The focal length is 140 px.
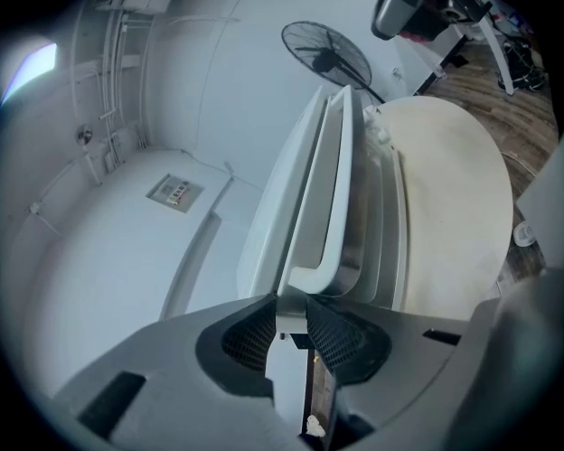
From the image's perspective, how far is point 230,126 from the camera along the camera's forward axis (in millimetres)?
1337

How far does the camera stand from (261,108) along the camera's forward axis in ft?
3.829

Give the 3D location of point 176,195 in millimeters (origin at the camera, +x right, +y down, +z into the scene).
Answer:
(-1190, -336, 1320)

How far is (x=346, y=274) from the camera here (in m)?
0.090

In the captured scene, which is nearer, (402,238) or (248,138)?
(402,238)

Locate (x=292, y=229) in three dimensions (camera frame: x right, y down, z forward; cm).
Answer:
(1.0, 0.3, 12.5)

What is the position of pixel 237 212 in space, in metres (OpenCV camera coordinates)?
(-0.534, -0.151, 1.590)

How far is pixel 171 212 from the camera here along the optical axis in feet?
3.938

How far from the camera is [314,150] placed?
0.152 metres

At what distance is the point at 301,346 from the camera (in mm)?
379

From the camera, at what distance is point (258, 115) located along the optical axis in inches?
48.32

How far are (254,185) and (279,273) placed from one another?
1.956 meters

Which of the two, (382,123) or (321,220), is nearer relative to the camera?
(321,220)

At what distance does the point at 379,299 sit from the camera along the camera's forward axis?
168 mm

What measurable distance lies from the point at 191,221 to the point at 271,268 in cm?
147.4

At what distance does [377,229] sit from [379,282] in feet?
0.280

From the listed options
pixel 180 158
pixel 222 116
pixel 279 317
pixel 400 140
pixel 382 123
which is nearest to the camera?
pixel 279 317

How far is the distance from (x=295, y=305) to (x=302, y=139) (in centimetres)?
18.4

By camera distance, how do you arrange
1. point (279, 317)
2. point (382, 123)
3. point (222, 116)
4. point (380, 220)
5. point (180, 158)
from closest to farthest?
point (279, 317), point (380, 220), point (382, 123), point (222, 116), point (180, 158)

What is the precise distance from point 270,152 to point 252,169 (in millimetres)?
350

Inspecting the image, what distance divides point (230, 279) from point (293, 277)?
1.337 metres

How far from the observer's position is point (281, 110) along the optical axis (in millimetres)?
1168
